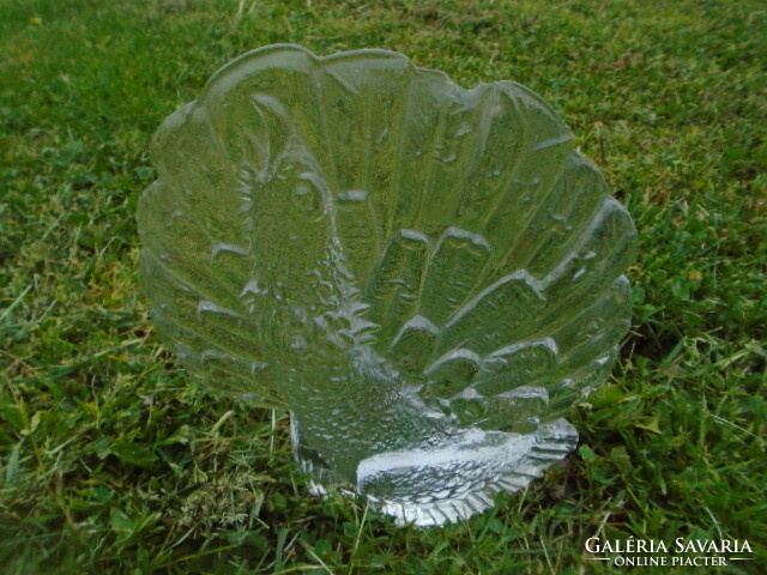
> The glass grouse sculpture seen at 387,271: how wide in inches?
approximately 6.4 inches
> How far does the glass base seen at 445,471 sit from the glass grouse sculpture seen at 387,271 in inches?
approximately 3.6 inches
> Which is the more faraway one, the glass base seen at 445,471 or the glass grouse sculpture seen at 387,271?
the glass base
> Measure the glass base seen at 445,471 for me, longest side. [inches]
approximately 4.1 inches
